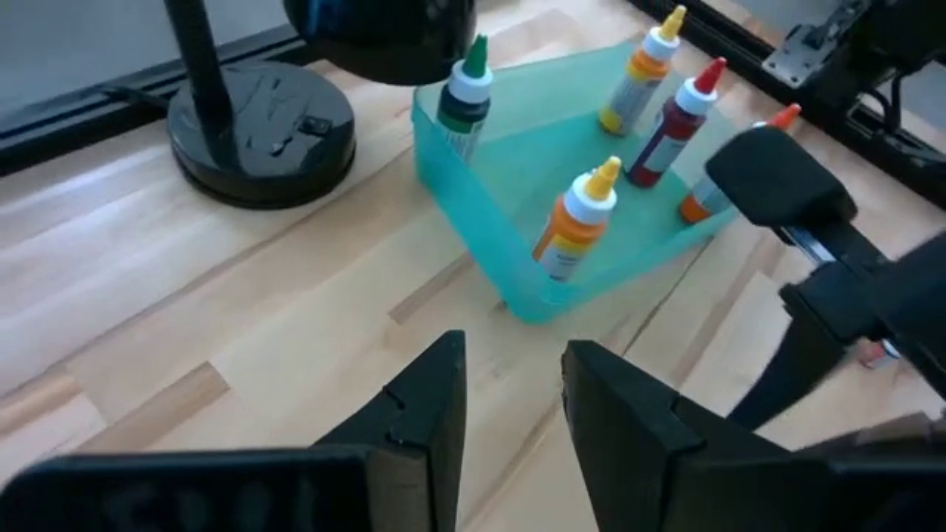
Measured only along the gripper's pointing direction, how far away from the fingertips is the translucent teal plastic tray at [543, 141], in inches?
around 13.8 inches
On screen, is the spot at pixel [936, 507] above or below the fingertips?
below
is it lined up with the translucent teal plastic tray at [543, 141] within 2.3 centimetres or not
nope
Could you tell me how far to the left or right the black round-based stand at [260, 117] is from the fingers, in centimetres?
left: 16.4 centimetres
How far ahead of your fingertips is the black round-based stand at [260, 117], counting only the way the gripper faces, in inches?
around 10.1 inches
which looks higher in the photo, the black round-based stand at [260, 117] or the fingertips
the black round-based stand at [260, 117]
